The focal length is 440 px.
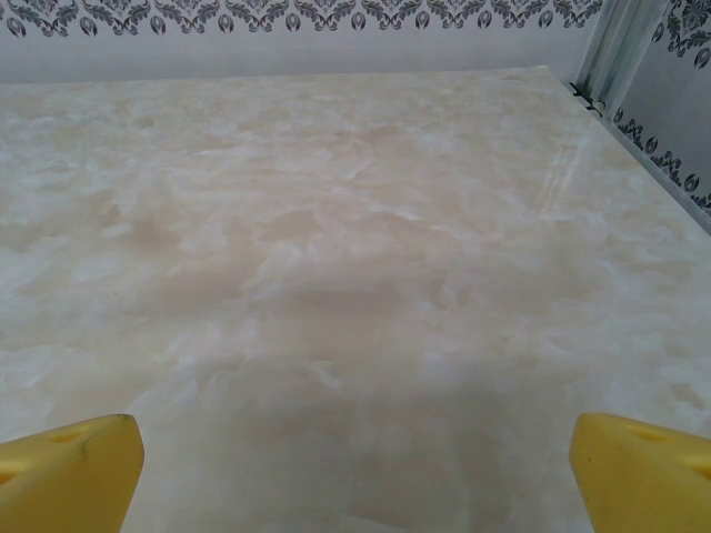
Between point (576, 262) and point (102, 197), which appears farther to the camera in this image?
point (102, 197)

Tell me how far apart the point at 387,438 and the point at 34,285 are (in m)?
0.20

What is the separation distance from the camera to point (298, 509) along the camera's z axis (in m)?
0.16

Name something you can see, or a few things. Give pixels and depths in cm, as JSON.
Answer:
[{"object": "metal post", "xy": [610, 44], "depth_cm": 42.0}, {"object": "patterned wall", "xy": [278, 17], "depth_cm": 39.1}]

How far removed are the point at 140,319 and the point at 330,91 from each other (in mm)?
268

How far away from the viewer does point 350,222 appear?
0.874 feet

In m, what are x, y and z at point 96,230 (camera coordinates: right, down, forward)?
(-0.155, -0.024, 0.259)

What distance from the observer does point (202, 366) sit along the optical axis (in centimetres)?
19.7

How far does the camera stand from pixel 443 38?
1.370ft

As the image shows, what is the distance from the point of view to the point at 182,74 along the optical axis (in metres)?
0.42

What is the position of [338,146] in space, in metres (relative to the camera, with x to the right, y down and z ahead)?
(-0.013, -0.094, 0.327)

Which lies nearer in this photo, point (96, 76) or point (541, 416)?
point (541, 416)

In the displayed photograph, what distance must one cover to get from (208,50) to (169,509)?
38.9 cm

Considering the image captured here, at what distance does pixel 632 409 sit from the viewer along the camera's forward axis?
18.6 centimetres

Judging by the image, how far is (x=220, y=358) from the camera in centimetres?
20.0

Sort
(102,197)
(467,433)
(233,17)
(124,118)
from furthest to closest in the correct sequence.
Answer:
(233,17)
(124,118)
(102,197)
(467,433)

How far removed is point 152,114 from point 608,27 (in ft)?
1.40

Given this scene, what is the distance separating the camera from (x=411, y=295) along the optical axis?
0.23 metres
